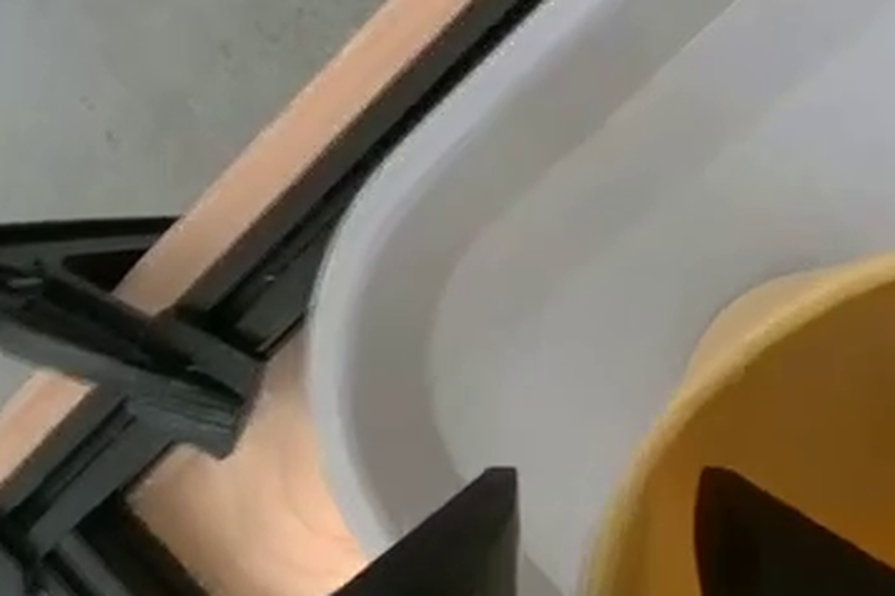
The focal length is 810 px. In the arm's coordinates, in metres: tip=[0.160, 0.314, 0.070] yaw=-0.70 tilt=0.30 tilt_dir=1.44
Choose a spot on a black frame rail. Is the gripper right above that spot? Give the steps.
Black frame rail: at (53, 542)
Going straight down, the gripper lands at: (631, 415)
Gap right in the image ≈ -0.138 m
Gap up in the image ≈ -0.032 m
Image right, in the arm's axes = (cos(yaw), sin(yaw)) = (cos(-0.70), sin(-0.70)) = (0.765, -0.644)
Image up, in the arm's axes = (-sin(yaw), cos(yaw)) = (0.644, 0.765)
Move = gap right × image right + gap up × image up = -0.138 × (0.765, -0.644) + (-0.032) × (0.644, 0.765) = (-0.126, 0.064) m
Goal = tip + move = (0.160, 0.314) + (-0.126, 0.064) = (0.034, 0.378) m
Length of the move = √((-0.126)² + 0.064²) = 0.141 m
Lined up (within 0.02 m)? 0.141 ≥ 0.02, so no
